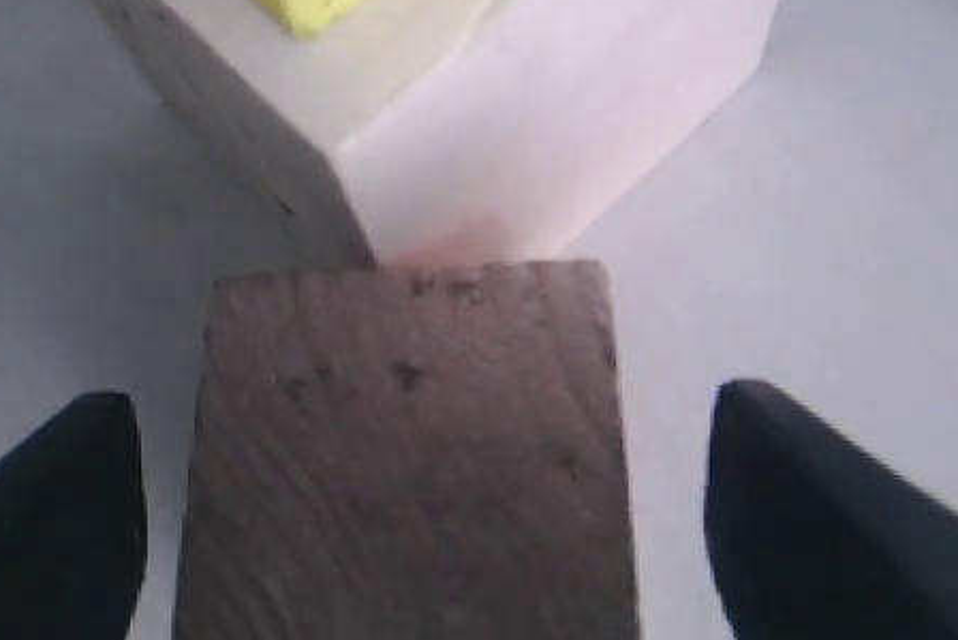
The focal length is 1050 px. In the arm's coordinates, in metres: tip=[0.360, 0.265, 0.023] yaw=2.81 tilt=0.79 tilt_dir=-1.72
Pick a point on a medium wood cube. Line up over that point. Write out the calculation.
Medium wood cube: pixel (409, 493)
Spot straight below the gripper: (425, 469)
Error right in the picture ≈ -0.001 m
Error up in the picture ≈ -0.003 m
Picture right, in the arm's axes = (cos(yaw), sin(yaw)) = (cos(2.81), sin(2.81)) = (-0.946, 0.326)
Picture up, in the arm's axes = (-sin(yaw), cos(yaw)) = (-0.326, -0.946)
Move = error right * picture right + error up * picture up = -0.001 * (-0.946, 0.326) + (-0.003) * (-0.326, -0.946) = (0.002, 0.003) m
Goal = tip + move = (0.360, 0.265) + (0.002, 0.003) = (0.362, 0.268) m
Distance to move = sqrt(0.002^2 + 0.003^2) = 0.004 m
Already lined up (within 0.02 m)? 0.004 < 0.02, so yes
